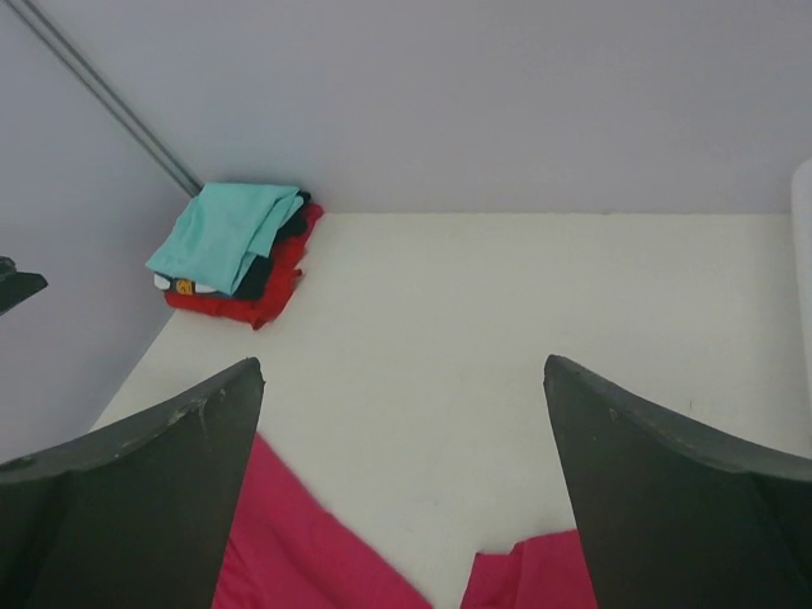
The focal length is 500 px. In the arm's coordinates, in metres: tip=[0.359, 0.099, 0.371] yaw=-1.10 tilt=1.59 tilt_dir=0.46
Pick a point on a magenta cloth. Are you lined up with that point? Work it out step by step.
Magenta cloth: pixel (542, 576)
Where the gripper would land, going straight down: (575, 592)
Error right in the image ≈ -0.024 m
Error up in the image ≈ 0.013 m
Image right, in the arm's axes = (cos(yaw), sin(yaw)) = (cos(-1.10), sin(-1.10)) = (0.454, -0.891)
Image up, in the arm's axes = (-sin(yaw), cos(yaw)) = (0.891, 0.454)
Move = error right × image right + error up × image up = -0.024 × (0.454, -0.891) + 0.013 × (0.891, 0.454) = (0.001, 0.027) m
New position = tip + move = (0.359, 0.099) + (0.001, 0.027) = (0.360, 0.126) m
Length of the move = √(0.001² + 0.027²) = 0.027 m
Lined up (within 0.02 m)? 0.027 ≥ 0.02, so no
